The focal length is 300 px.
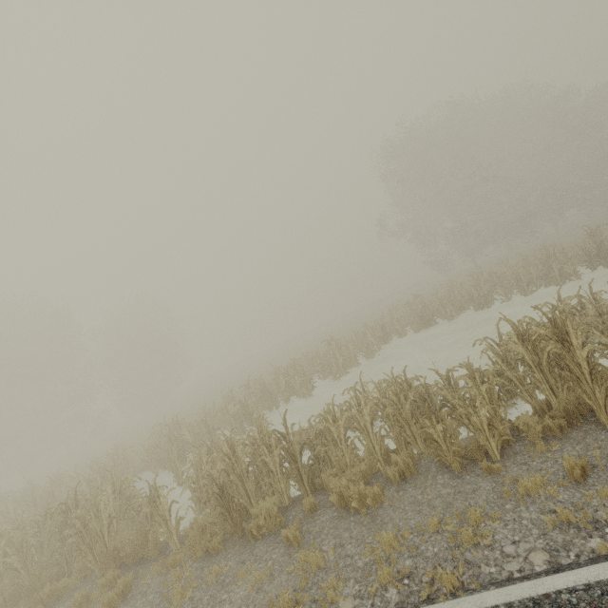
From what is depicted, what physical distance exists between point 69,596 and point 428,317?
60.0 ft

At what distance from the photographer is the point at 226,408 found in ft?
46.9

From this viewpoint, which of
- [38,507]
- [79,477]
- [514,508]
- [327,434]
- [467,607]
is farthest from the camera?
[79,477]

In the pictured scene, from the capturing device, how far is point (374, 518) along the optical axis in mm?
5109

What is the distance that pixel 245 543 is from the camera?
597 centimetres

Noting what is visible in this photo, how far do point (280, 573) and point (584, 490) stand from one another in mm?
4530

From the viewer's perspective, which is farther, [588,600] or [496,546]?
[496,546]

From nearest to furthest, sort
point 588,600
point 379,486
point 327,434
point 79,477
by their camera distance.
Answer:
1. point 588,600
2. point 379,486
3. point 327,434
4. point 79,477

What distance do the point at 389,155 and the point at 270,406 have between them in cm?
2561

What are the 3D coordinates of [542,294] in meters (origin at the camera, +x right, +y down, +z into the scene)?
(12.32, -0.51, 15.67)

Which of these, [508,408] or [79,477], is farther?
[79,477]

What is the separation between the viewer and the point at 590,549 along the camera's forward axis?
3.24 m

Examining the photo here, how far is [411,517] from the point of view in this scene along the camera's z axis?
4.78 meters

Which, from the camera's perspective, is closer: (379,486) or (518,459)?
(518,459)

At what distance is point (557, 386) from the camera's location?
588 cm

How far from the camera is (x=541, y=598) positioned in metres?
2.92

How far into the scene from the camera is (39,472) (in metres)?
30.5

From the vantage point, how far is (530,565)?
3.34 metres

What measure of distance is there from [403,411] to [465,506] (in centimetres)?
237

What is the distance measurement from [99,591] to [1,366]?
102ft

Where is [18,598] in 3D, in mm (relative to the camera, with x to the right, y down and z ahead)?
(-7182, 7397, 7648)

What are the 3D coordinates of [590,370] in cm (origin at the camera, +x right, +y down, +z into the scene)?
(439, 101, 466)
